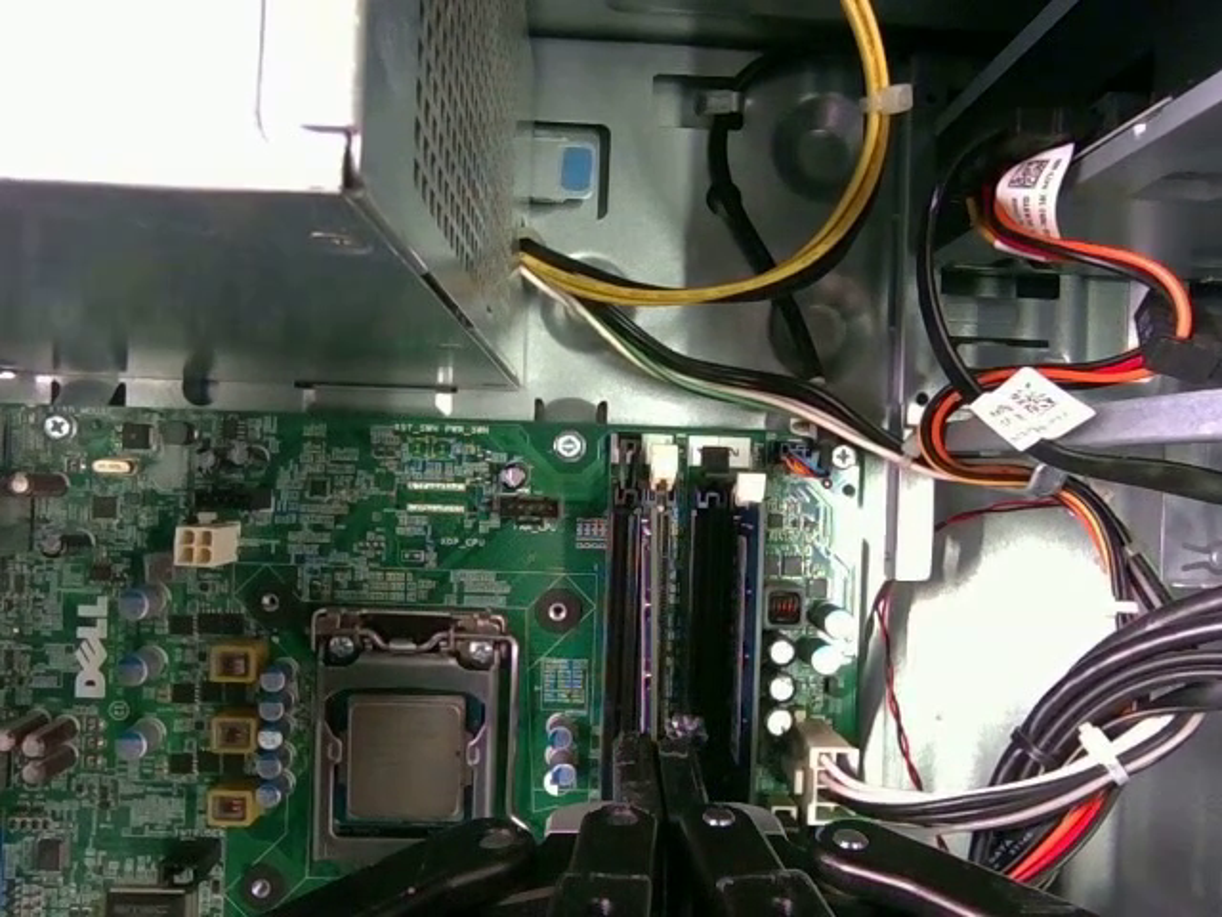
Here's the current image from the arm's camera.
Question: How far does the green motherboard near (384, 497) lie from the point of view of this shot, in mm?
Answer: 198

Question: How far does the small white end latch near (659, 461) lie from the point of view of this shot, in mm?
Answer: 192

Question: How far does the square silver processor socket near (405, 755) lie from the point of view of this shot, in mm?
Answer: 192

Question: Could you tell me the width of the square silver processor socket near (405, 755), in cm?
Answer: 3.0

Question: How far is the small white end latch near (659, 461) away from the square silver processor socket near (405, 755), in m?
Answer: 0.099

